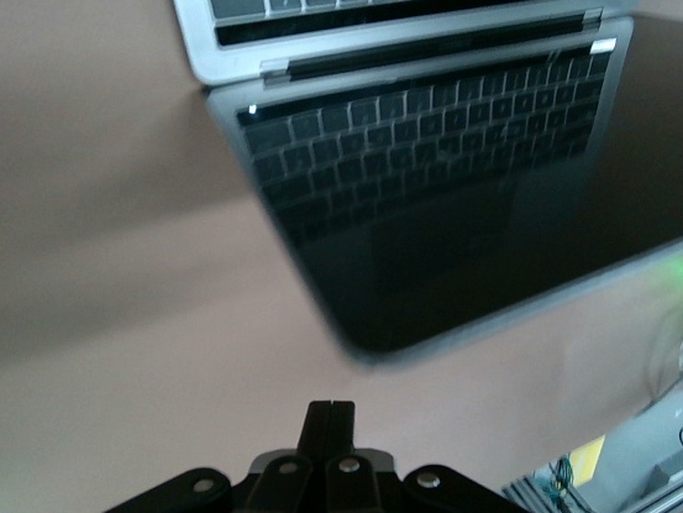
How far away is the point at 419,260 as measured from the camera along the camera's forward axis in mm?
119

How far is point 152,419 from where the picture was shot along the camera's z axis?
0.349 m

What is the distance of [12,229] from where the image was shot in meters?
0.250

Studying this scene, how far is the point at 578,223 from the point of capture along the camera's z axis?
0.422 ft

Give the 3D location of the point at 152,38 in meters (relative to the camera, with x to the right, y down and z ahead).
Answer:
(-0.091, -0.104, 0.230)

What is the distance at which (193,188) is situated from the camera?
0.275 meters

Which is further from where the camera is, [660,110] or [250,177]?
[660,110]

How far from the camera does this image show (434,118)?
0.651ft

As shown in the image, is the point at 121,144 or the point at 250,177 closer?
the point at 250,177

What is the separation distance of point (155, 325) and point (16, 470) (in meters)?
0.138

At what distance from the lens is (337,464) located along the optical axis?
0.118m

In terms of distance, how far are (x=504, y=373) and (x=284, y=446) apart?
24.0 cm

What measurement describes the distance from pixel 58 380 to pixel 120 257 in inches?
3.69

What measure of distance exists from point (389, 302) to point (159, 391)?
281mm

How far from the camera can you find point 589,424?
657mm

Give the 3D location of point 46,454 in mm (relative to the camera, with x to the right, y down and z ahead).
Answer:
(-197, 132, 329)

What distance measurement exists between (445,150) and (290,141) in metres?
0.060

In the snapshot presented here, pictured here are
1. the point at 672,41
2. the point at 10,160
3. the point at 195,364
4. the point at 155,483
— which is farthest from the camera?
the point at 155,483

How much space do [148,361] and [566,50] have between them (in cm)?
32.5

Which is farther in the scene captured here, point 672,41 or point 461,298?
point 672,41

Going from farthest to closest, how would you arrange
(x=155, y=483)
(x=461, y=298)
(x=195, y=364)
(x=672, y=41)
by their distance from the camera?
(x=155, y=483)
(x=195, y=364)
(x=672, y=41)
(x=461, y=298)

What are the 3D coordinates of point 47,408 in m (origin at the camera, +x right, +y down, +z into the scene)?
(-0.186, 0.096, 0.311)

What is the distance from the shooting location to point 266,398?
0.383m
